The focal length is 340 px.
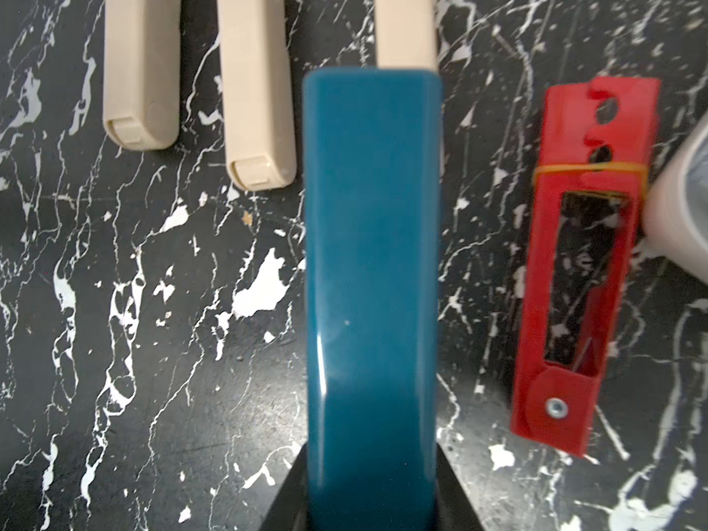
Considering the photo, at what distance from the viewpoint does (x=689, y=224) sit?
0.345 ft

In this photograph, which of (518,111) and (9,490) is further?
(9,490)

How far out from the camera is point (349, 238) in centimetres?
6.2

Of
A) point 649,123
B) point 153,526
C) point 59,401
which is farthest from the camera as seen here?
point 59,401

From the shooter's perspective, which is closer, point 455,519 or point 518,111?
point 455,519

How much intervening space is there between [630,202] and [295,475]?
0.493 ft

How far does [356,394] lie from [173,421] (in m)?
0.193

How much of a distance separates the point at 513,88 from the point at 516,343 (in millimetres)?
117

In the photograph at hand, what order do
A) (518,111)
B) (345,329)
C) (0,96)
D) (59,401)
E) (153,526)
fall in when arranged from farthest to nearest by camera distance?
(0,96)
(59,401)
(153,526)
(518,111)
(345,329)

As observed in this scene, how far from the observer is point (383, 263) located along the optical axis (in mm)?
62

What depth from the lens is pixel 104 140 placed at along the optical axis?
0.244 meters

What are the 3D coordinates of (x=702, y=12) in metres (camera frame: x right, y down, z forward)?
(0.157, -0.106, 0.141)

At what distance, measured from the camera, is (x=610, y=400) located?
0.469ft

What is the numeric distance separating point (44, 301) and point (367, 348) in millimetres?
285

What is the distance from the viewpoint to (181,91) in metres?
0.226

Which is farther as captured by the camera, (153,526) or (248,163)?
(153,526)

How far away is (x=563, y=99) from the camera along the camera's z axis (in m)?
0.141

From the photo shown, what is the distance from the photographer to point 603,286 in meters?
0.135

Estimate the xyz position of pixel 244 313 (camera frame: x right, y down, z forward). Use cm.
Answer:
(-6.3, 2.6, 20.2)

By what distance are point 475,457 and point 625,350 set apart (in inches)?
3.21

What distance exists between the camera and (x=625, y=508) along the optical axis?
139 millimetres

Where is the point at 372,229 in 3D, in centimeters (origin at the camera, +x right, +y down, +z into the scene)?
(0.3, -0.6, 6.1)

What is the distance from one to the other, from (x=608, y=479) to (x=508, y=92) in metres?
0.174
